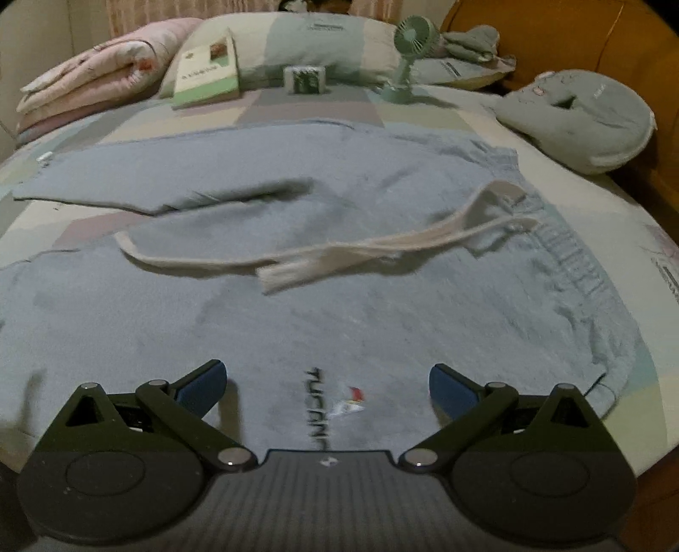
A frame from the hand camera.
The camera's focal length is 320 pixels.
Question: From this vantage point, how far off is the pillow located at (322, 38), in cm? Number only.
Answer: 60.4

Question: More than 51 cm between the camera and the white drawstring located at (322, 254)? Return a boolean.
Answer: false

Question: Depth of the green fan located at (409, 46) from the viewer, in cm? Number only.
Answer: 48.2

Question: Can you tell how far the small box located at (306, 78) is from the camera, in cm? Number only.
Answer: 56.4

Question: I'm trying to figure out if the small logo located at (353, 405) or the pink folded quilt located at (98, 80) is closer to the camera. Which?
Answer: small logo

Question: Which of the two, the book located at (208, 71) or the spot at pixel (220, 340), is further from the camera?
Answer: book located at (208, 71)

